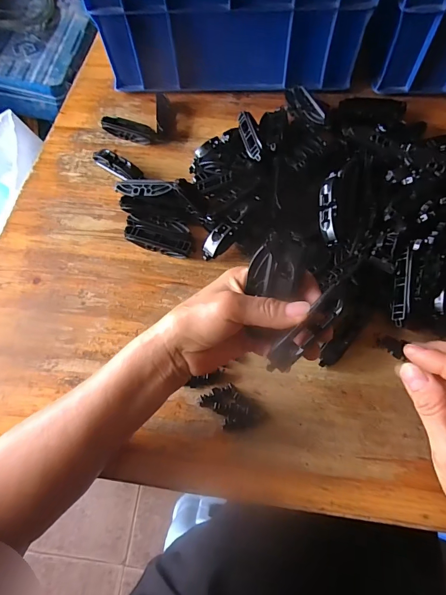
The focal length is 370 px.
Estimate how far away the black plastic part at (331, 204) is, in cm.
38.4
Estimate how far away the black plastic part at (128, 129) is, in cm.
47.6
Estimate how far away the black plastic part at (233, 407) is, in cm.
32.0
